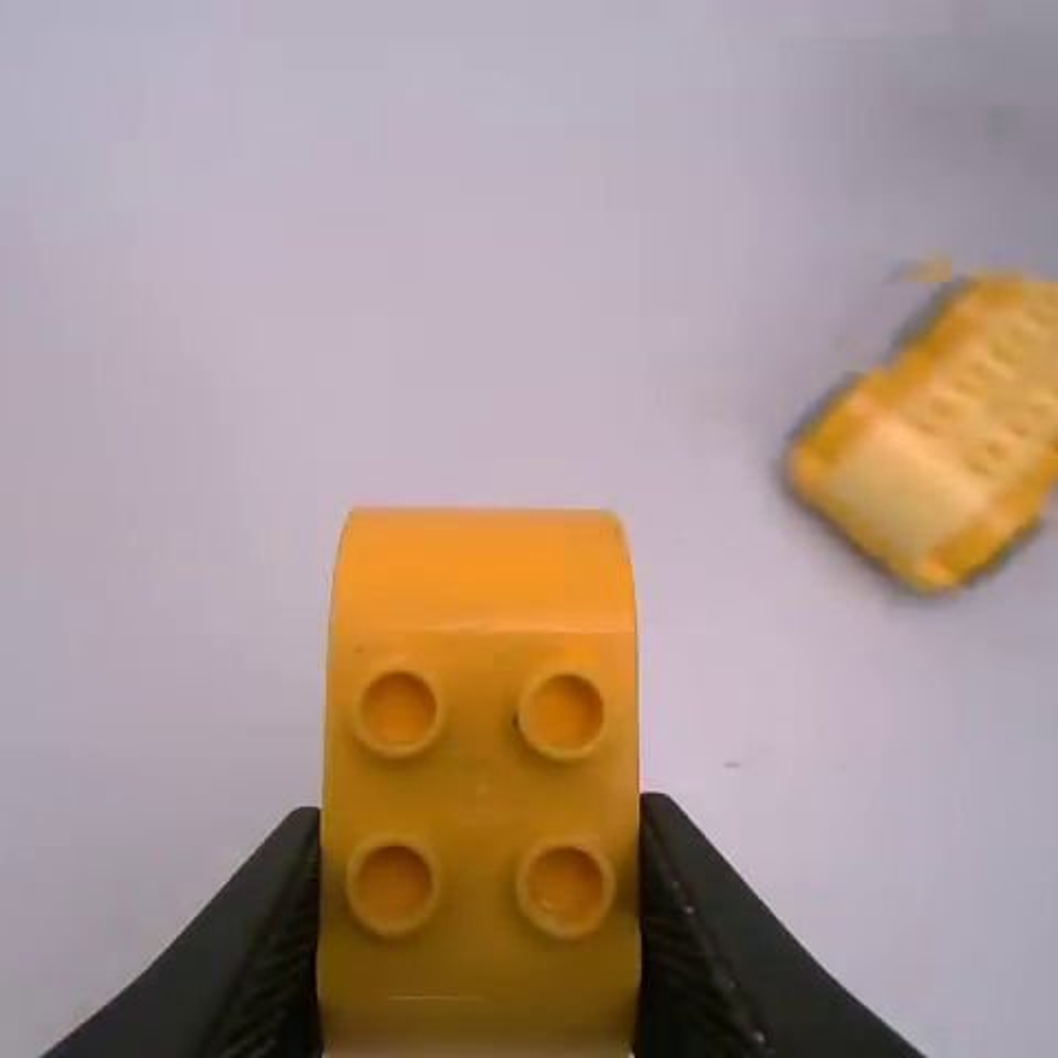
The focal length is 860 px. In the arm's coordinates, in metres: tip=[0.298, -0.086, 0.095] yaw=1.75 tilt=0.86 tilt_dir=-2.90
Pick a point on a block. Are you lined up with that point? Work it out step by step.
Block: pixel (481, 739)
Spot straight below the gripper: (481, 849)
Offset right in the picture: about 0.002 m
Offset up in the picture: about 0.009 m
Picture right, in the arm's axes = (cos(yaw), sin(yaw)) = (cos(1.75), sin(1.75)) = (-0.178, 0.984)
Picture up, in the arm's axes = (-sin(yaw), cos(yaw)) = (-0.984, -0.178)
Move = offset right * picture right + offset up * picture up = 0.002 * (-0.178, 0.984) + 0.009 * (-0.984, -0.178) = (-0.009, 0.000) m
Goal = tip + move = (0.298, -0.086) + (-0.009, 0.000) = (0.289, -0.086) m
Length of the move = sqrt((-0.009)^2 + 0.000^2) = 0.009 m
Lined up (within 0.02 m)? 0.009 < 0.02, so yes
